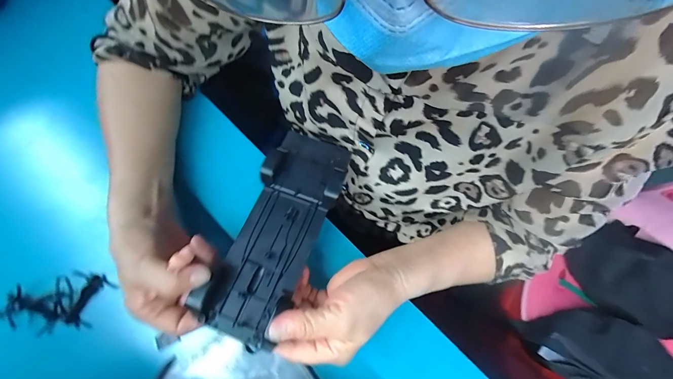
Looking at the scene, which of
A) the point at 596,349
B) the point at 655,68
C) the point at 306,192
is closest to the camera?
the point at 655,68

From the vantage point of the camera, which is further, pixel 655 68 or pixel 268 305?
pixel 268 305

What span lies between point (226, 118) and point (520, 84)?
0.32 metres

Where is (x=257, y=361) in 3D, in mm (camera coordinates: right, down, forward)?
(-76, 165, 295)

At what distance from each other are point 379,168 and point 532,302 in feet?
1.47

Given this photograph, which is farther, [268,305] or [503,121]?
[268,305]

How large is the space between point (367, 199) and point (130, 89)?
0.28 meters

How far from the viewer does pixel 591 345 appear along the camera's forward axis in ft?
1.62

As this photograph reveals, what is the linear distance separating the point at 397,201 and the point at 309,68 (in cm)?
16.3

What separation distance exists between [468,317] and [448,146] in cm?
44.2

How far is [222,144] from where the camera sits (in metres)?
0.38

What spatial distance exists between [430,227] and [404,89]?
0.843 feet

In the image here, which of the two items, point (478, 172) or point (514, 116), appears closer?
point (514, 116)

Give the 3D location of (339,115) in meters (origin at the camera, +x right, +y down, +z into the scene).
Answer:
(0.003, -0.071, 0.297)

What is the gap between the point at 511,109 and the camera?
0.712 ft

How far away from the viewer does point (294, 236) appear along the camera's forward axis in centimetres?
28.5

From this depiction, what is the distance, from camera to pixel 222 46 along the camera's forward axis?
0.35m

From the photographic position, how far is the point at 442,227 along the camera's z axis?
0.45 metres

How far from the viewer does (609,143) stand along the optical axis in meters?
0.20

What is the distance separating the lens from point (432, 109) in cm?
23.5

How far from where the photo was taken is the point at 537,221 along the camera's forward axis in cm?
28.9

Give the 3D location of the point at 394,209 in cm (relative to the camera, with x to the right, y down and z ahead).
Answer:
(6.8, 2.4, 36.1)

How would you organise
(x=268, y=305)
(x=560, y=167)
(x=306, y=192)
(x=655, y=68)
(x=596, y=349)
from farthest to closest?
(x=596, y=349), (x=306, y=192), (x=268, y=305), (x=560, y=167), (x=655, y=68)
